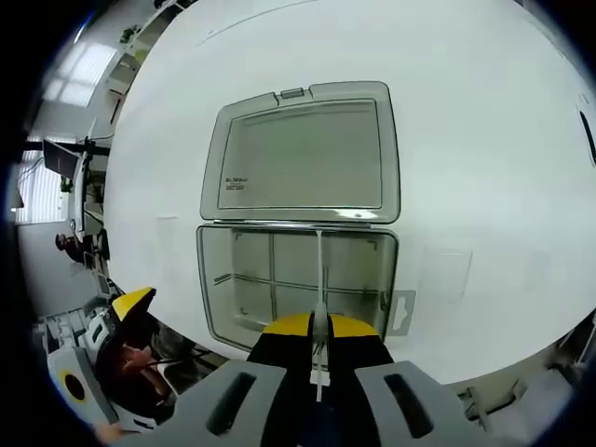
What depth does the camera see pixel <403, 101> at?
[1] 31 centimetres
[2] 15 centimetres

[2] 15 centimetres

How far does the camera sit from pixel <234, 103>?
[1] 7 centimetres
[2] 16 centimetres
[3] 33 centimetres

[2] 16 centimetres

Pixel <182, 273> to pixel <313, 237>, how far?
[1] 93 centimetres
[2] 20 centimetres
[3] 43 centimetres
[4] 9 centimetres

[2] 20 centimetres

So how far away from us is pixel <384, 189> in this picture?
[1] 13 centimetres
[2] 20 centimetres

[1] 13 centimetres

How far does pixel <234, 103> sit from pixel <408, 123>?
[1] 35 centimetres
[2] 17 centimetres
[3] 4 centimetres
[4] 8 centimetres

[2] 17 centimetres

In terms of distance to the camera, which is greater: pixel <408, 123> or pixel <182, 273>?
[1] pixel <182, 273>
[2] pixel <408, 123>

[1] pixel <182, 273>

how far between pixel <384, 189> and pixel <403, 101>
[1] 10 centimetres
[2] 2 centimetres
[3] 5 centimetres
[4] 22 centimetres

[1] 10 centimetres

